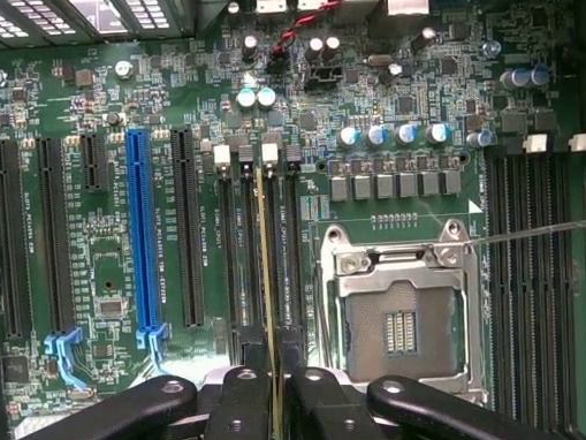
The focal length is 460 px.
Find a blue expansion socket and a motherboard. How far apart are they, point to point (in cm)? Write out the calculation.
Blue expansion socket: pixel (151, 328), depth ≈ 20.4 cm
Motherboard: pixel (179, 196), depth ≈ 20.7 cm
Offset in the image plane ≈ 6.1 cm
Depth offset = 20.7 − 20.4 = 0.3 cm
Distance = √(offset in the image plane² + depth offset²) = √(6.1² + 0.3²) = 6.1 cm
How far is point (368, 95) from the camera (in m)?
0.21
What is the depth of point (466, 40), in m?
0.21
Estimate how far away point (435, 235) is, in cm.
21.3
